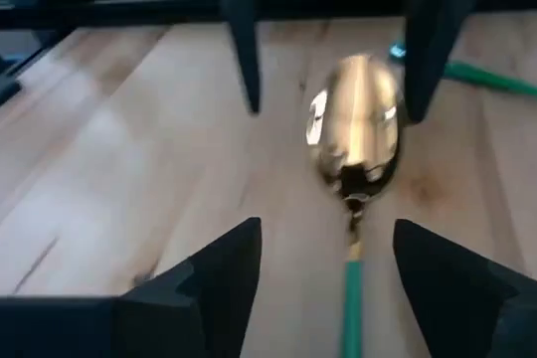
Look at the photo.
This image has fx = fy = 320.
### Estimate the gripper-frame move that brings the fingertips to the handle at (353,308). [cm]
right 0.7 centimetres / down 2.0 centimetres / back 1.4 centimetres

